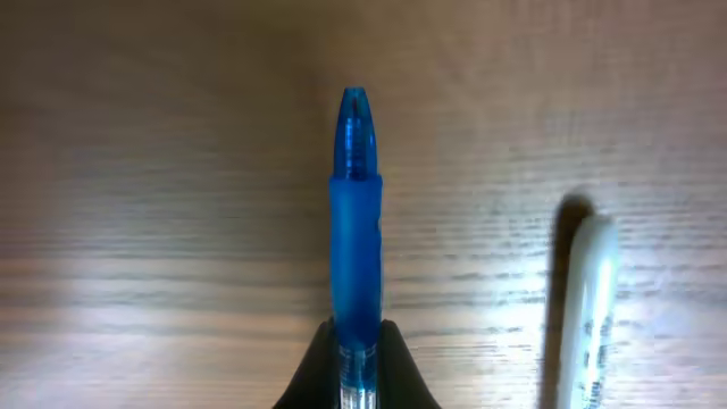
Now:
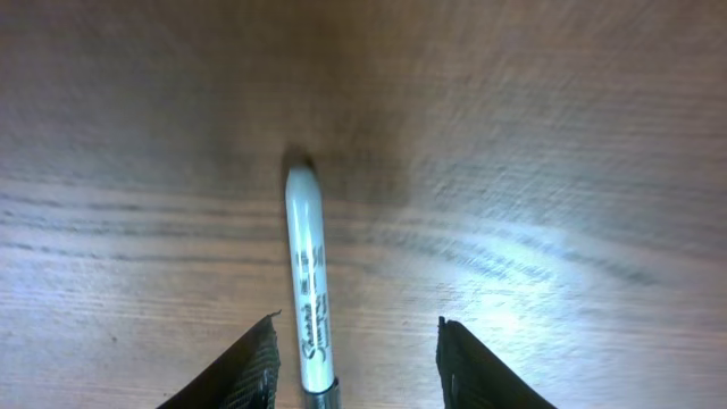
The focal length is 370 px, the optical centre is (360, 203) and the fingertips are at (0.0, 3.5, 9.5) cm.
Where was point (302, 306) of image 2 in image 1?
[580, 382]
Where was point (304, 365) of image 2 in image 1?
out of view
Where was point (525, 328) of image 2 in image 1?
out of view
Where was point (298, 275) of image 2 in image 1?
[581, 346]
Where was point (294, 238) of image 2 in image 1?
[588, 306]
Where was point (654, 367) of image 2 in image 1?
out of view
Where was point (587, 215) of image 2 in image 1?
out of view
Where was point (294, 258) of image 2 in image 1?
[581, 328]
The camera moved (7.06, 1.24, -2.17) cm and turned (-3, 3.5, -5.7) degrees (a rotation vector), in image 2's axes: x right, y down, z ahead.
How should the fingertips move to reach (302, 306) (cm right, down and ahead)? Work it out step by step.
In image 1: (580, 382)
Lens distortion: small
Corrected for the turn = (580, 382) rotated by (3, -3.5, 5.7) degrees = (529, 372)
Parallax in x = 529 − 302 = 227 px
Pixels from centre = 529 − 360 = 169 px
Depth = (focal length × move right − pixels from centre × move ahead) ÷ parallax = (370 × 7.06 − 169 × (-2.17)) ÷ 227 = (2612.2 − (-366.73)) ÷ 227 = 2978.93 ÷ 227 = 13.1 cm
Right of the camera = (x − centre x) × depth ÷ focal length = (302 − 360) × 13.1 ÷ 370 = -2.1 cm
Down from the camera = (y − centre y) × depth ÷ focal length = (306 − 203) × 13.1 ÷ 370 = 3.6 cm
Offset = (right, down, depth) − fingertips = (-2.1, 3.6, 13.1) − (0.0, 3.5, 9.5) = (-2.1, 0.1, 3.6) cm
Between the fingers? no
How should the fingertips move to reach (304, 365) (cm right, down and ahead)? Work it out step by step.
In image 1: out of view, so can't triangulate
Estimated depth ≈ 13.6 cm
Right of the camera = (x − centre x) × depth ÷ focal length = (304 − 360) × 13.6 ÷ 370 = -2.1 cm
Down from the camera = (y − centre y) × depth ÷ focal length = (365 − 203) × 13.6 ÷ 370 = 6.0 cm
Offset = (right, down, depth) − fingertips = (-2.1, 6.0, 13.6) − (0.0, 3.5, 9.5) = (-2.1, 2.5, 4.1) cm
Between the fingers? no
